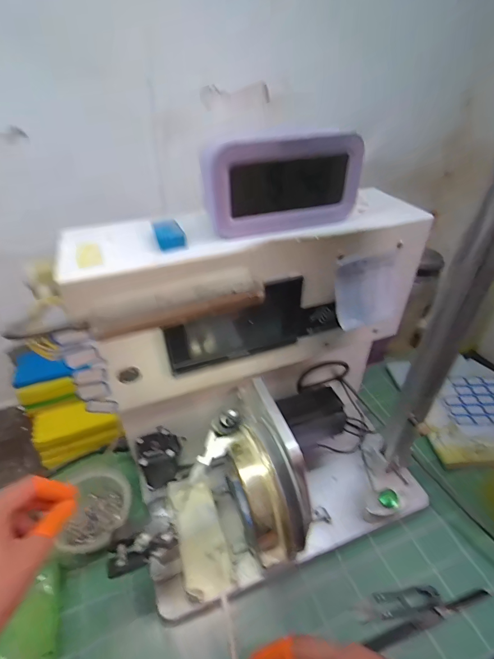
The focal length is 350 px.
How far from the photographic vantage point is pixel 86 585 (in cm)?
38.5

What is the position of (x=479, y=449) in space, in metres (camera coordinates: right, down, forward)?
(0.338, 0.175, 0.502)

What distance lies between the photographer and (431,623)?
0.358m

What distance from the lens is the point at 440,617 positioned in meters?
0.361

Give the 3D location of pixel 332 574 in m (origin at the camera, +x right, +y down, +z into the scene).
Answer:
(0.098, 0.284, 0.399)

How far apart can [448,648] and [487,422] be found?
305mm

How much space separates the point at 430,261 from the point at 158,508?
18.53 inches

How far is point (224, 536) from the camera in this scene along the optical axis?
0.397 meters

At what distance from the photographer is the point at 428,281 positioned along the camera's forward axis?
523mm

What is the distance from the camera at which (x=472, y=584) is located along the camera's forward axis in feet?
1.264

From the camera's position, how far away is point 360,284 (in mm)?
362

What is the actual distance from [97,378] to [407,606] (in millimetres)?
407

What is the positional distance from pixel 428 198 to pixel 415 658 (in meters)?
0.474

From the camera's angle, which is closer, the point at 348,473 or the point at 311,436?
the point at 348,473

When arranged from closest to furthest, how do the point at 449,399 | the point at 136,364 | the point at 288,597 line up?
the point at 136,364 < the point at 288,597 < the point at 449,399

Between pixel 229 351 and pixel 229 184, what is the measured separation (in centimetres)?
19.3

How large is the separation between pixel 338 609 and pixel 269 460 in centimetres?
22.4

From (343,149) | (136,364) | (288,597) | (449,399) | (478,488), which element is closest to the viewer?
(343,149)

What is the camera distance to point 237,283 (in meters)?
0.189

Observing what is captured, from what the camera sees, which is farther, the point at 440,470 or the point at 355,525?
the point at 440,470

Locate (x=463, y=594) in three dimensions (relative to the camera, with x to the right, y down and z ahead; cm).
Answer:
(23.9, 29.2, 38.0)

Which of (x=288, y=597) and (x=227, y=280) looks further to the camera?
(x=288, y=597)

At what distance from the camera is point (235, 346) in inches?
15.94
